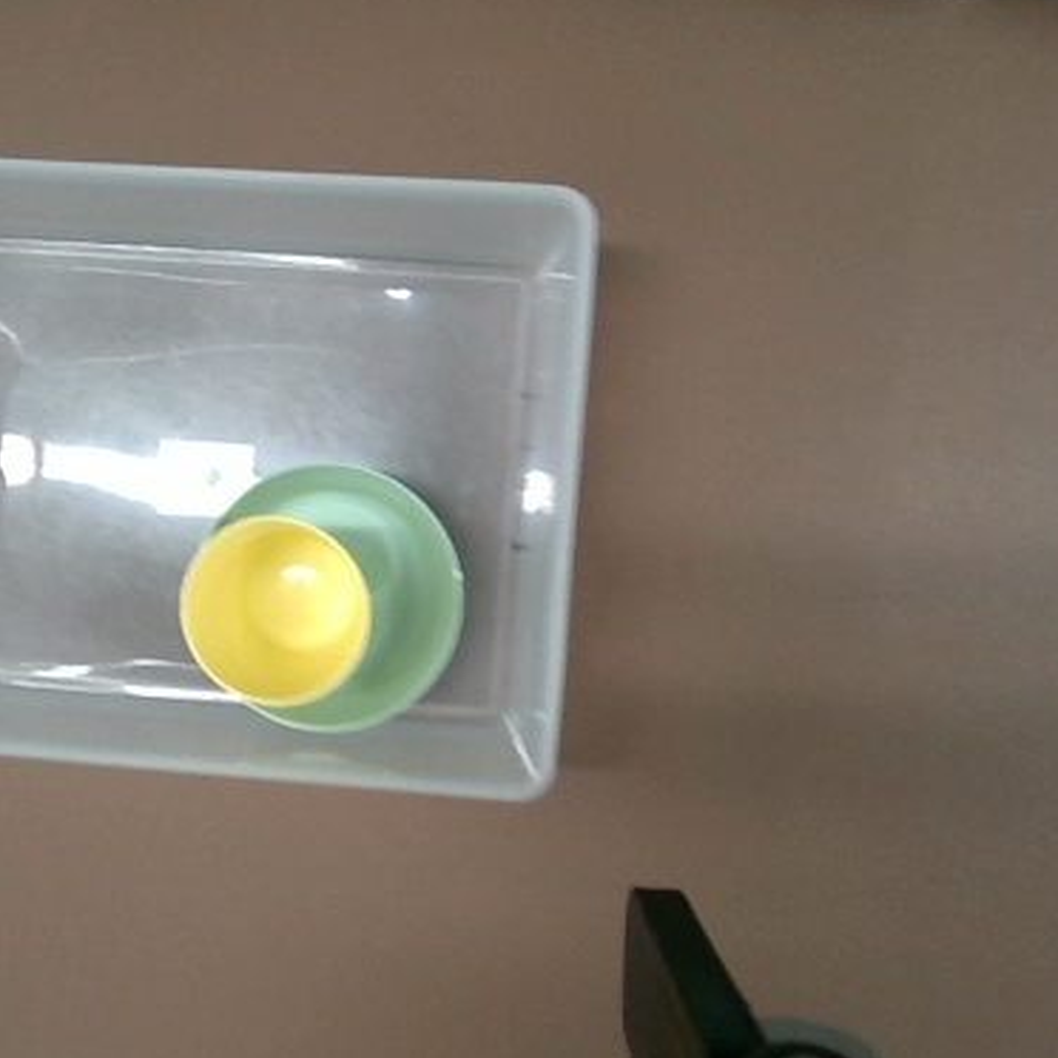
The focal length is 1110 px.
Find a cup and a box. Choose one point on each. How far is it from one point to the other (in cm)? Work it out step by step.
Cup: pixel (277, 607), depth ≈ 44.8 cm
Box: pixel (21, 385), depth ≈ 53.9 cm
Difference in the image plane ≈ 16.8 cm
Depth difference = 53.9 - 44.8 = 9.1 cm
Distance = √(difference in the image plane² + depth difference²) = √(16.8² + 9.1²) = 19.1 cm
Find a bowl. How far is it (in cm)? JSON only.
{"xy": [416, 612], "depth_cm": 48.0}
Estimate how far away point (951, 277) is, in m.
0.52
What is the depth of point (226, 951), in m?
0.54
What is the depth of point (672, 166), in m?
0.52
